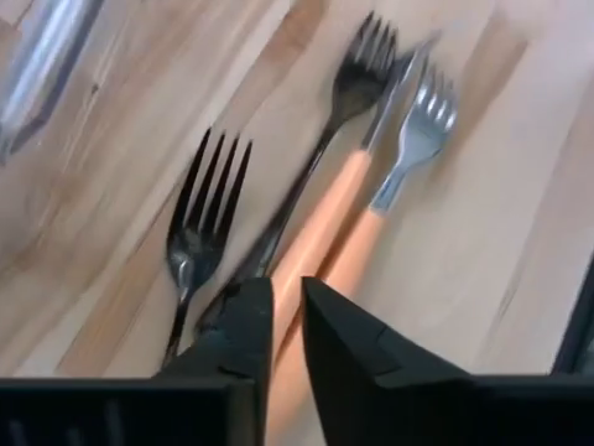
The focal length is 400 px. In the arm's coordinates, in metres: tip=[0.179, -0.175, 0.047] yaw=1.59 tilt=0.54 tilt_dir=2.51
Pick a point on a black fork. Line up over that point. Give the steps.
Black fork: pixel (201, 229)
Spot straight below the gripper: (226, 282)
Offset right in the image ≈ -0.012 m
Offset up in the image ≈ 0.021 m
Image right, in the arm's axes = (cos(yaw), sin(yaw)) = (cos(1.59), sin(1.59)) = (-0.019, 1.000)
Image up, in the arm's axes = (-sin(yaw), cos(yaw)) = (-1.000, -0.019)
Move = offset right · image right + offset up · image up = -0.012 · (-0.019, 1.000) + 0.021 · (-1.000, -0.019) = (-0.021, -0.012) m
Goal = tip + move = (0.179, -0.175) + (-0.021, -0.012) = (0.158, -0.187) m
Distance to move = √((-0.021)² + (-0.012)²) = 0.024 m
Lined up already (within 0.02 m)? 0.024 ≥ 0.02, so no
